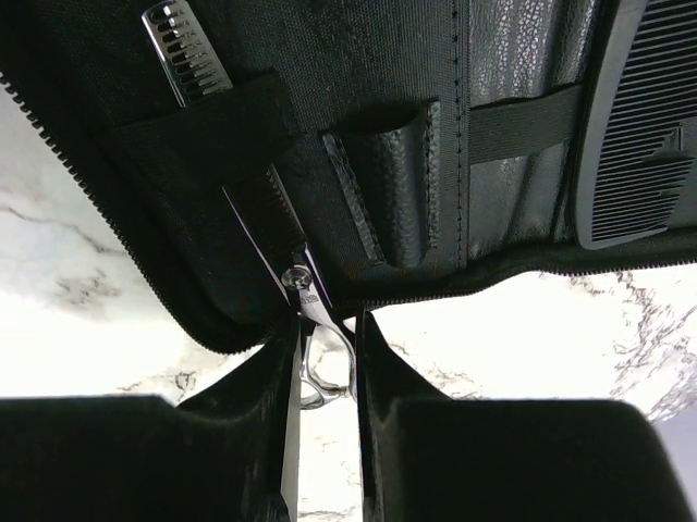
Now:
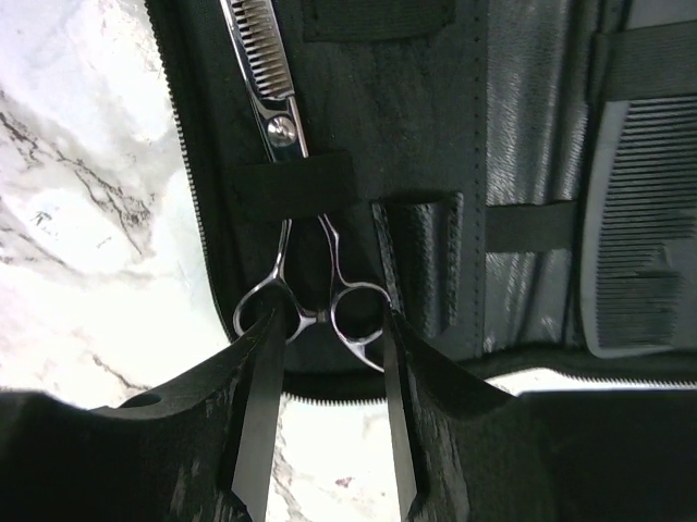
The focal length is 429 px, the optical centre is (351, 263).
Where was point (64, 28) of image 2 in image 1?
out of view
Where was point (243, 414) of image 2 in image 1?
on the gripper
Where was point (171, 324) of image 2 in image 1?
[18, 370]
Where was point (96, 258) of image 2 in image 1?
out of view
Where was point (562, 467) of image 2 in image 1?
on the gripper
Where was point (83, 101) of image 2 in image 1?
out of view
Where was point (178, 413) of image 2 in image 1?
on the gripper
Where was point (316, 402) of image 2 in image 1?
hidden
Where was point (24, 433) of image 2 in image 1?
on the gripper
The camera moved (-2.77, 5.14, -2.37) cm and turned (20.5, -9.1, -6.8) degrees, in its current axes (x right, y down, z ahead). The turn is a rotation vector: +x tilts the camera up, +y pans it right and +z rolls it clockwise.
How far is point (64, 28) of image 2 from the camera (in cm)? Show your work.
Same point in image 1: out of view, so can't triangulate
Estimated depth: about 11.9 cm
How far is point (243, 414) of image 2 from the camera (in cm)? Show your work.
Same point in image 1: it moves with the camera, so can't triangulate
Estimated depth: about 9.1 cm
